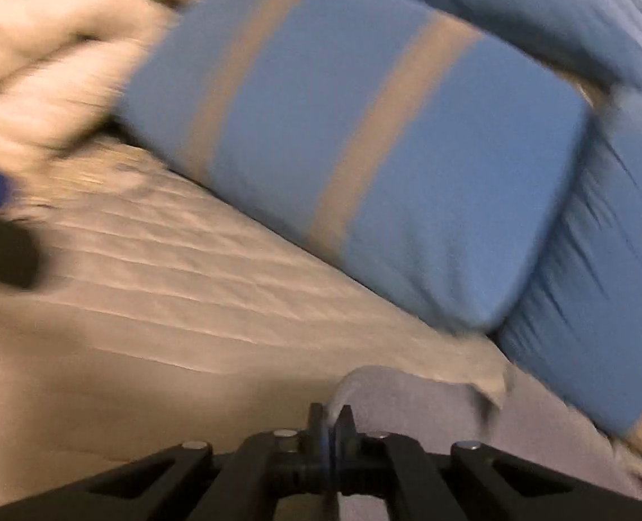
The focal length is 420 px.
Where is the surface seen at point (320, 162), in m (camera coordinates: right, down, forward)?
(-0.001, -0.103, 0.431)

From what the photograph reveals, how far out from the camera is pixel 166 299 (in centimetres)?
32.0

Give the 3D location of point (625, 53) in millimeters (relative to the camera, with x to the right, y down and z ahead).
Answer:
(360, -266, 357)

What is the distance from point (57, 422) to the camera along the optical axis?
0.603ft

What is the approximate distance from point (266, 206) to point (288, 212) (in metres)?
0.03

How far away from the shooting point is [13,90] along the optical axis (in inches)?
16.31

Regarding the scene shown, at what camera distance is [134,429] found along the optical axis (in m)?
0.20

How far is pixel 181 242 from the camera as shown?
411 millimetres

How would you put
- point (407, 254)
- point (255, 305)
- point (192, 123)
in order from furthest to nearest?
point (192, 123) > point (407, 254) > point (255, 305)

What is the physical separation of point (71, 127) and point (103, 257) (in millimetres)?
271

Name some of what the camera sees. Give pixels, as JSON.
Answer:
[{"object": "grey garment", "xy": [419, 400]}]

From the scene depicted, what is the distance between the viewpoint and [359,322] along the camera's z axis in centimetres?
35.7

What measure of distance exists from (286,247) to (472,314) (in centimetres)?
20.6

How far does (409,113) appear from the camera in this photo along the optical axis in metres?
0.40

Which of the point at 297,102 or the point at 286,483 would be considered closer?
the point at 286,483

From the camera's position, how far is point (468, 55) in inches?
15.37

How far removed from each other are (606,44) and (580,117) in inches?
4.92

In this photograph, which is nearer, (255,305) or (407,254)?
(255,305)
